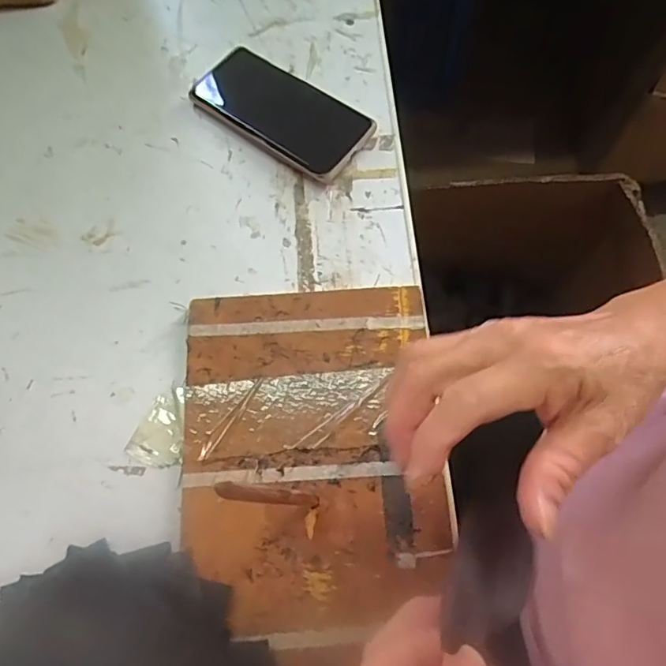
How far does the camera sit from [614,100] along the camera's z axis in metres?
0.927

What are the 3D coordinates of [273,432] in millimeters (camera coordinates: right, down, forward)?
(-42, 69, 370)

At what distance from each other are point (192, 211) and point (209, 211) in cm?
1.5

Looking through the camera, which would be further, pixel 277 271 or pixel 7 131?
pixel 7 131

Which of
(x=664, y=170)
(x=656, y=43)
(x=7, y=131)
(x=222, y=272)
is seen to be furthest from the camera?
(x=664, y=170)

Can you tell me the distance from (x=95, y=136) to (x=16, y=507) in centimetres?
32.0

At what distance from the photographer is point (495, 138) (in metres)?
1.072

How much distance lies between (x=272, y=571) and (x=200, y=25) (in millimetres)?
498

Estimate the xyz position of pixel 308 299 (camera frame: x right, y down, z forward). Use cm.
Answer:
(-1.9, -2.6, 40.3)

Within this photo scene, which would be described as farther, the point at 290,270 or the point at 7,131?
the point at 7,131

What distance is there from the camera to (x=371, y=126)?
0.453 metres

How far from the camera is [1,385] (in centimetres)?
40.1

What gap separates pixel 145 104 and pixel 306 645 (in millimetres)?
465

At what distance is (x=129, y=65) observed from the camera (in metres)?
0.510

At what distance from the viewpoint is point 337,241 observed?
0.432m

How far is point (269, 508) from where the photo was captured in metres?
0.352

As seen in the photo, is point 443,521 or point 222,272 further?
point 222,272

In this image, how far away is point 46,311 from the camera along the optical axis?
1.378 feet

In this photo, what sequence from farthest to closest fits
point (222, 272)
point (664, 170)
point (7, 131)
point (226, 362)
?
point (664, 170) → point (7, 131) → point (222, 272) → point (226, 362)

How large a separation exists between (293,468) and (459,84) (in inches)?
33.30

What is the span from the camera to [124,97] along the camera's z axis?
0.495 meters

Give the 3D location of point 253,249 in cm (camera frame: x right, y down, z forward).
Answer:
(-6.5, -6.8, 43.4)

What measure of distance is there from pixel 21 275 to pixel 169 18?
0.296m
